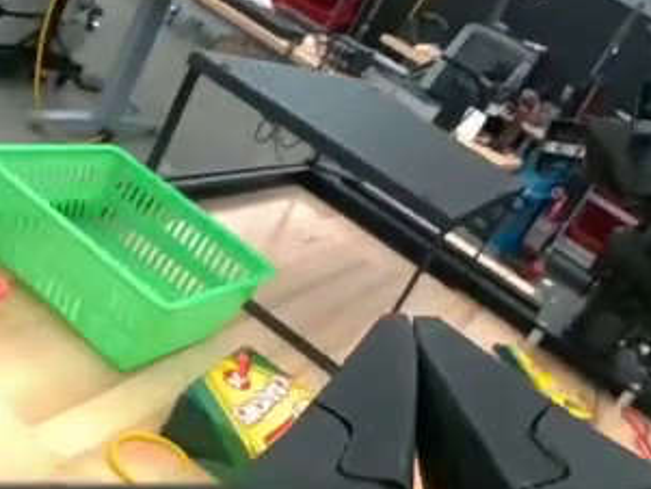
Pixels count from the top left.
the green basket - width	158 millimeters
